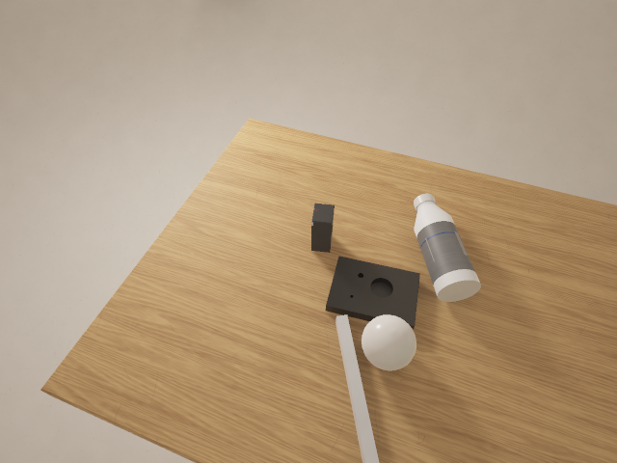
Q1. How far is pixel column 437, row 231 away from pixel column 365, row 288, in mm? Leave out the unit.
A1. 119

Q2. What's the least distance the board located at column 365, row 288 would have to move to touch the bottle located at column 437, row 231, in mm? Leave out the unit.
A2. 11

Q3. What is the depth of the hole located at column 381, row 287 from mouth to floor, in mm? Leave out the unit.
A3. 10

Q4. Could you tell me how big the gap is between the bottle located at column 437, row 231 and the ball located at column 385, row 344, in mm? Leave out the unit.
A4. 64

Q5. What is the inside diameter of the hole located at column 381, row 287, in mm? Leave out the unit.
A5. 29

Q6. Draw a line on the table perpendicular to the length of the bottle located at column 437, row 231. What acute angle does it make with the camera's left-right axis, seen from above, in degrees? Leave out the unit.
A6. 6

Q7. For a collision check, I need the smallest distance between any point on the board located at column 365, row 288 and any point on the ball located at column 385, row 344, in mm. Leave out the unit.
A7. 7

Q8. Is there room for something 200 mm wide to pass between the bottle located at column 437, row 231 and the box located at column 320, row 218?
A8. no

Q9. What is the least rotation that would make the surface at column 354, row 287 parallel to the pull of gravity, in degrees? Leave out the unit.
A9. 90

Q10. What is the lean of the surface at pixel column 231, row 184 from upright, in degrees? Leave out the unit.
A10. 90

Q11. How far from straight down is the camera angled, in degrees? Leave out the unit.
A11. 38

